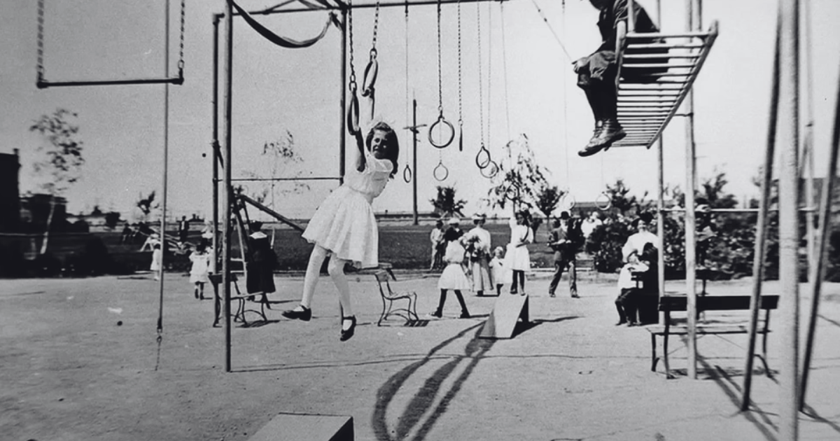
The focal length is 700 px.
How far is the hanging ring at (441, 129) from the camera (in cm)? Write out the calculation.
Edge pixels: (449, 122), (432, 146)
Actual size ≈ 32.2 cm
Size in pixels = √((449 - 432)² + (146 - 122)²) = 29 px
Distance from the camera = focal length × actual size / size in pixels = 700 × 32.2 / 29 = 777.2 cm
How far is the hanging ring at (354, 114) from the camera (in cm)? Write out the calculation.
Edge pixels: (352, 87), (355, 135)
Actual size ≈ 34.2 cm
Size in pixels = √((355 - 352)² + (135 - 87)²) = 48 px
Distance from the camera = focal length × actual size / size in pixels = 700 × 34.2 / 48 = 498.8 cm
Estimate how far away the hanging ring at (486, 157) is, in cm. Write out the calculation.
Edge pixels: (483, 144), (493, 164)
Actual size ≈ 32.5 cm
Size in pixels = √((493 - 483)² + (164 - 144)²) = 22 px
Distance from the camera = focal length × actual size / size in pixels = 700 × 32.5 / 22 = 1034.1 cm
